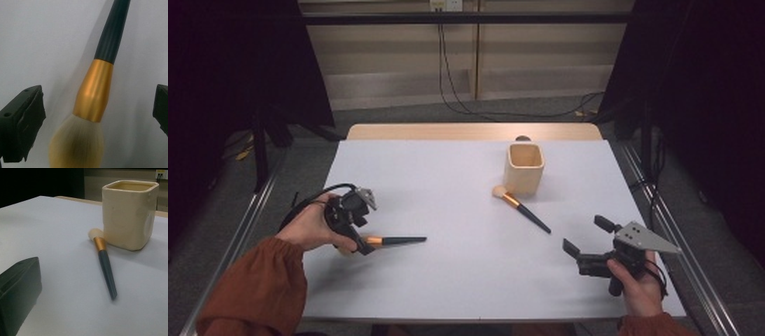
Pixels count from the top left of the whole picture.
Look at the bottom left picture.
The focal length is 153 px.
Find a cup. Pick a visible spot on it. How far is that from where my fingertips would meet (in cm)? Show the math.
Where the fingertips would meet: pixel (112, 260), depth ~ 11.2 cm
Cup: pixel (129, 213), depth ~ 24.0 cm
Ahead = object depth - fingertip depth = 24.0 - 11.2 = 12.8 cm
Right of the fingertips ~ 3.7 cm
Down from the fingertips ~ -6.7 cm
Distance = sqrt(ahead**2 + right**2 + down**2) = sqrt(12.8**2 + 3.7**2 + (-6.7)**2) = 14.9 cm
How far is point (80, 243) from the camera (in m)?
0.32
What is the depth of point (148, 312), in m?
0.18
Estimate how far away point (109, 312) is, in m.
0.18
